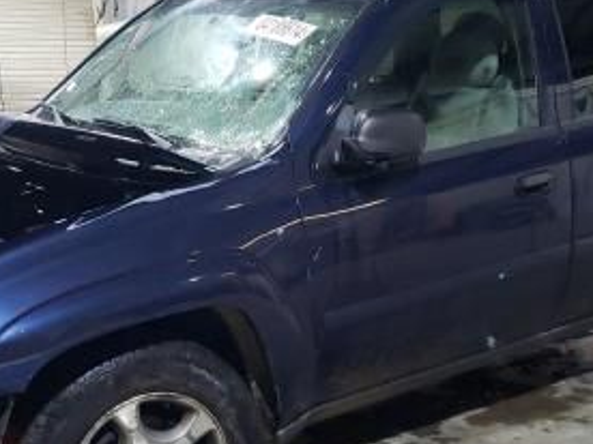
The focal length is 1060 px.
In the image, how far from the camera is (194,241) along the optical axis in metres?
2.67

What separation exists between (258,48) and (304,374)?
1051 millimetres

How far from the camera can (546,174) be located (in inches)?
137

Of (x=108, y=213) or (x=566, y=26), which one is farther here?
(x=566, y=26)

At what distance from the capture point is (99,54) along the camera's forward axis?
3.99 m

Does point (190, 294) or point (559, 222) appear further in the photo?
point (559, 222)

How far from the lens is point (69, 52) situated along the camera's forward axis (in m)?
13.8

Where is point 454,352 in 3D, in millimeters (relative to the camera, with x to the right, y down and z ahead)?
(499, 418, 3390)

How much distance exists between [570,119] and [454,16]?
21.3 inches

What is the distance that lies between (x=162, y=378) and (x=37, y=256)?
0.46m

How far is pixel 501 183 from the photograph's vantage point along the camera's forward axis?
335cm

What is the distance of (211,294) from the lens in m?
2.68

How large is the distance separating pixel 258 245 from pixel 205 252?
0.17 m

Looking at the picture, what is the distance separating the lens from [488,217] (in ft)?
10.9

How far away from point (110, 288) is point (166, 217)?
25 centimetres

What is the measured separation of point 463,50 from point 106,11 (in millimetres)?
10168

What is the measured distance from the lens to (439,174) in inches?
126

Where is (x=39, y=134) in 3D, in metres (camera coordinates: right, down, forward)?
(-0.69, -0.24, 2.84)

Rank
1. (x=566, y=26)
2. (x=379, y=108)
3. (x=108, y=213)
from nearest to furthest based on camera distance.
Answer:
1. (x=108, y=213)
2. (x=379, y=108)
3. (x=566, y=26)

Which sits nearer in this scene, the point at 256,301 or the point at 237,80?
the point at 256,301

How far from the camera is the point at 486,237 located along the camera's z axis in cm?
333

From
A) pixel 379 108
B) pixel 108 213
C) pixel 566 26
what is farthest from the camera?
pixel 566 26

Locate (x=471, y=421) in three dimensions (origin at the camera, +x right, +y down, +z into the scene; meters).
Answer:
(0.65, 0.74, 3.94)
